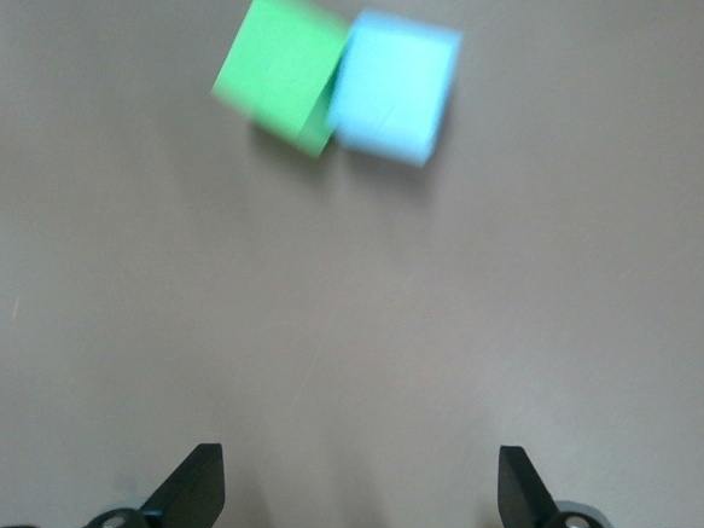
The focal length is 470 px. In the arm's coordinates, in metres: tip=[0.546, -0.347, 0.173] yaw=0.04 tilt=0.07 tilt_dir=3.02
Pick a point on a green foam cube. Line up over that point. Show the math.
Green foam cube: at (280, 73)
Spot straight below the gripper: (392, 360)
Error right in the picture ≈ -0.059 m
Error up in the picture ≈ 0.184 m
Picture right, in the arm's axes = (cos(yaw), sin(yaw)) = (cos(0.04), sin(0.04)) = (0.999, 0.040)
Picture up, in the arm's axes = (-sin(yaw), cos(yaw)) = (-0.040, 0.999)
Move = error right × picture right + error up × picture up = -0.059 × (0.999, 0.040) + 0.184 × (-0.040, 0.999) = (-0.066, 0.181) m
New position = tip + move = (0.546, -0.347) + (-0.066, 0.181) = (0.480, -0.166) m
Length of the move = √((-0.066)² + 0.181²) = 0.193 m
Lined up already (within 0.02 m)? 0.193 ≥ 0.02, so no
